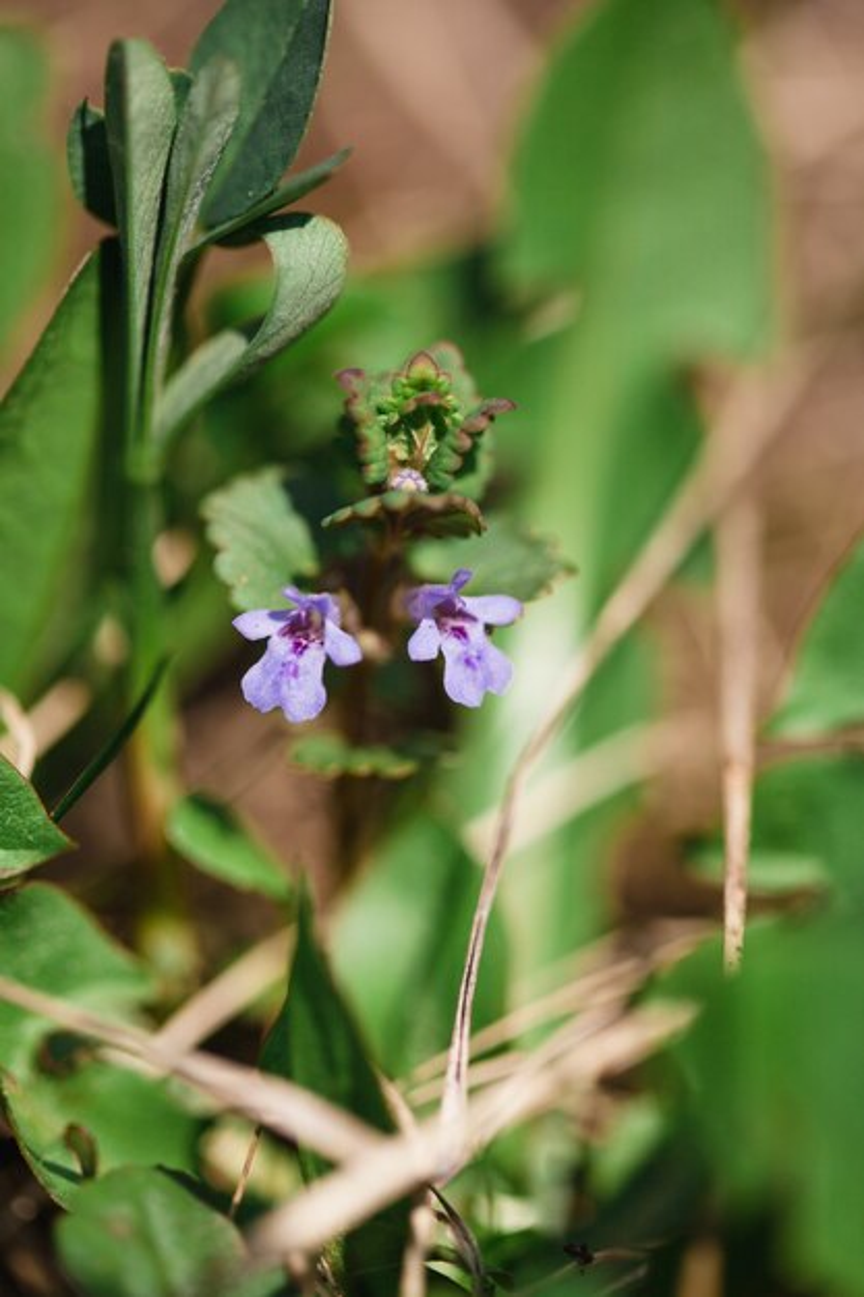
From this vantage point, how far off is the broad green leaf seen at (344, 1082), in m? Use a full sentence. The camera sees the broad green leaf seen at (344, 1082) at a depth of 0.241 m.
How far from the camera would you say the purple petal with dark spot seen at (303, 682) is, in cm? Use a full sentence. The distance between the lens and the purple petal with dark spot seen at (303, 682) is 23.7 cm.
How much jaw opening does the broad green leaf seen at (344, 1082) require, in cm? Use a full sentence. The estimated width of the broad green leaf seen at (344, 1082) is 1.2 cm.
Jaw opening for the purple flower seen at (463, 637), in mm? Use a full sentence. The purple flower seen at (463, 637) measures 13 mm across.
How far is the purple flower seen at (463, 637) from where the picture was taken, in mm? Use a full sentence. Looking through the camera, the purple flower seen at (463, 637) is about 244 mm away.
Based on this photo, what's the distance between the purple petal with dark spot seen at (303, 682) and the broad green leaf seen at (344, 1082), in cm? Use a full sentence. The broad green leaf seen at (344, 1082) lies at a distance from the purple petal with dark spot seen at (303, 682) of about 4.5 cm.
